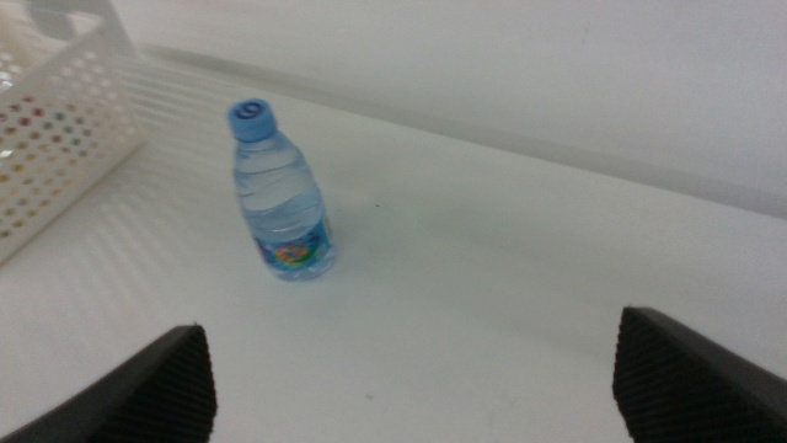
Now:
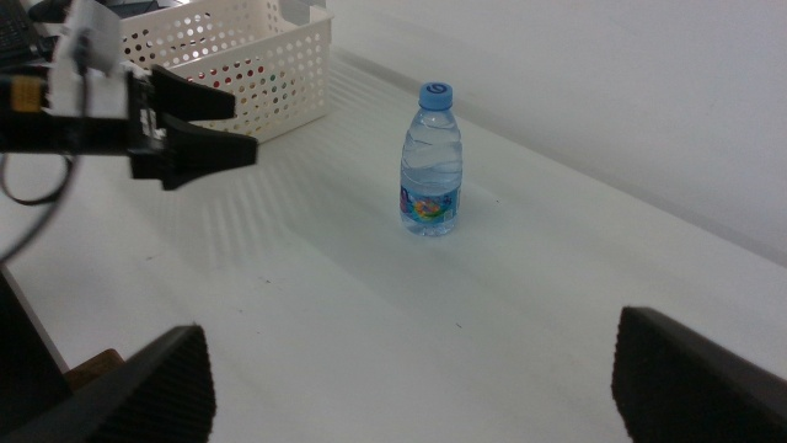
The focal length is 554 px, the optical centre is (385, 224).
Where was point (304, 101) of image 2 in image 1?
[108, 136]
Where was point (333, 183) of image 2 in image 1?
[173, 238]
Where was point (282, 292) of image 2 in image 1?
hidden
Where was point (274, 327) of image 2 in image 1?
out of view
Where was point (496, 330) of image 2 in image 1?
[413, 386]
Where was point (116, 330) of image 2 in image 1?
out of view
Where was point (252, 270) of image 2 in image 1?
hidden
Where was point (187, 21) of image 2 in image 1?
out of view
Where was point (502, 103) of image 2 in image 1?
[352, 73]
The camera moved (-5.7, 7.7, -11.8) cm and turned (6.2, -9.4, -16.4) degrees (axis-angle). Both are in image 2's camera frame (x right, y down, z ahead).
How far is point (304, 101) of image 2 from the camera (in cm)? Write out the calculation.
Same point in image 1: (108, 136)
Lens distortion: small
Corrected for the turn = (108, 136) rotated by (-6.2, 9.4, 16.4) degrees = (241, 143)
Disparity in x = 241 − 304 = -63 px
Pixels from centre = 241 − 385 = -144 px
Depth = (focal length × move right − pixels from centre × move ahead) / disparity = (554 × (-5.7) − (-144) × (-11.8)) / (-63) = (-3157.8 − 1699.2) / (-63) = -4857 / (-63) = 77.1 cm
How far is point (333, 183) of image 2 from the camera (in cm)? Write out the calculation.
Same point in image 1: (173, 238)
Lens distortion: small
Corrected for the turn = (173, 238) rotated by (-6.2, 9.4, 16.4) degrees = (266, 250)
Disparity in x = 266 − 333 = -67 px
Pixels from centre = 266 − 385 = -119 px
Depth = (focal length × move right − pixels from centre × move ahead) / disparity = (554 × (-5.7) − (-119) × (-11.8)) / (-67) = (-3157.8 − 1404.2) / (-67) = -4562 / (-67) = 68.1 cm
